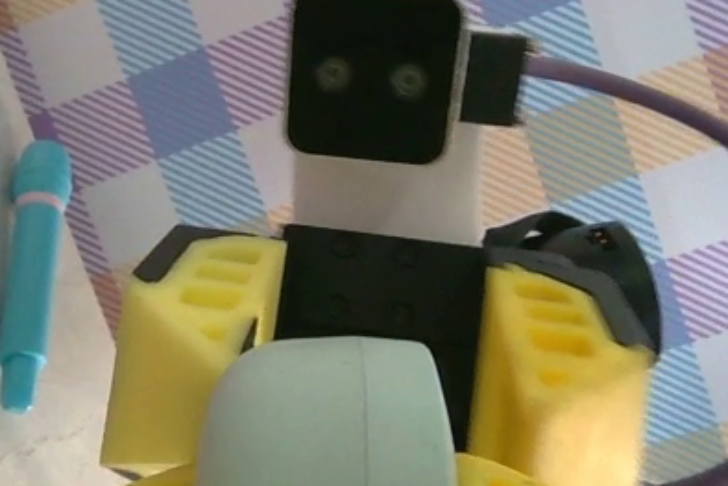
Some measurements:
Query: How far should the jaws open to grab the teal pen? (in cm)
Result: 3.2
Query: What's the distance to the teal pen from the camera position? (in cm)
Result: 57.7
